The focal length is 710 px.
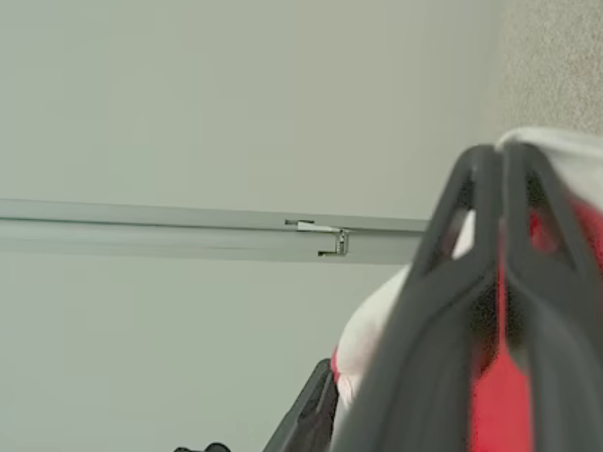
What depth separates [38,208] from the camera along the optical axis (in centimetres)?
78.8

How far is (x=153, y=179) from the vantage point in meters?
0.778

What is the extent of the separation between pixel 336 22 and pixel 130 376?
48.5 cm

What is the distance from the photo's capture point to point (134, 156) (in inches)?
30.00

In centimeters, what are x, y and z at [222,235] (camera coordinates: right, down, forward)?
(-8.0, 0.7, 80.6)

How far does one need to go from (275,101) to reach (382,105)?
10.6 cm

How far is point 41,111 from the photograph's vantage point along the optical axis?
73.4 cm

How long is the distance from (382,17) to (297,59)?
0.092 m

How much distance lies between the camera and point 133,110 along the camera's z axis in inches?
28.86

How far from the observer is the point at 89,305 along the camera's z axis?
0.857m

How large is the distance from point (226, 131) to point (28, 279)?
10.40 inches

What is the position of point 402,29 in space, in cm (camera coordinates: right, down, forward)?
(9.5, -19.1, 67.9)

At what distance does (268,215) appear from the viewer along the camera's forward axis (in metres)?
0.797

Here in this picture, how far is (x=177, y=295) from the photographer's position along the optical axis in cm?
85.4

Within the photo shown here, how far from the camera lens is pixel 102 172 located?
0.773 metres

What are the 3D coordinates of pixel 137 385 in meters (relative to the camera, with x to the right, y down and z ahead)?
(-0.180, 0.178, 0.927)
